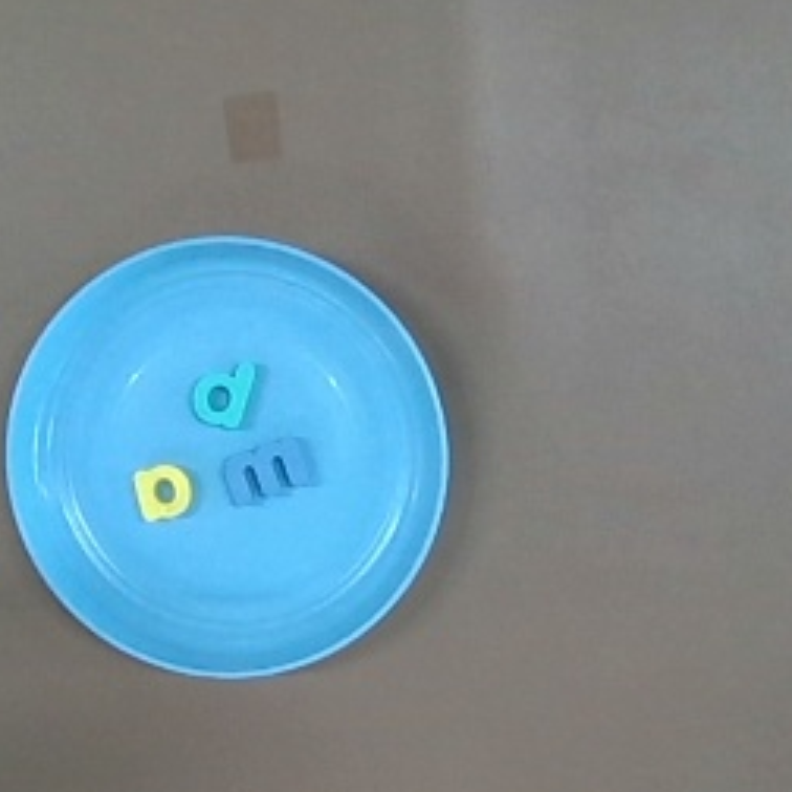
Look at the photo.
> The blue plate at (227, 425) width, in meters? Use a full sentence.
The width across the blue plate at (227, 425) works out to 0.199 m.
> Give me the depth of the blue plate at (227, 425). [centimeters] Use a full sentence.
Seen from the camera, the blue plate at (227, 425) lies at a depth of 55.8 cm.
